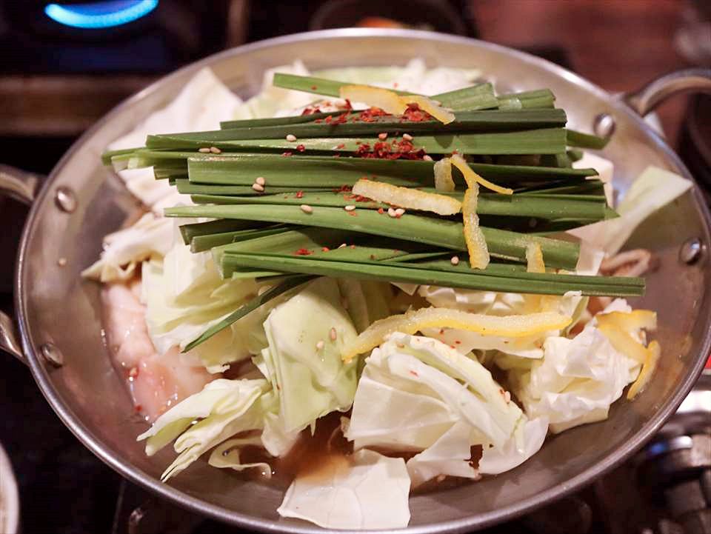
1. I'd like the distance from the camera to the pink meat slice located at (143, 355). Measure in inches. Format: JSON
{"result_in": 14.4}
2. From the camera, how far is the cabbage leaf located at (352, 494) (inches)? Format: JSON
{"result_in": 12.5}
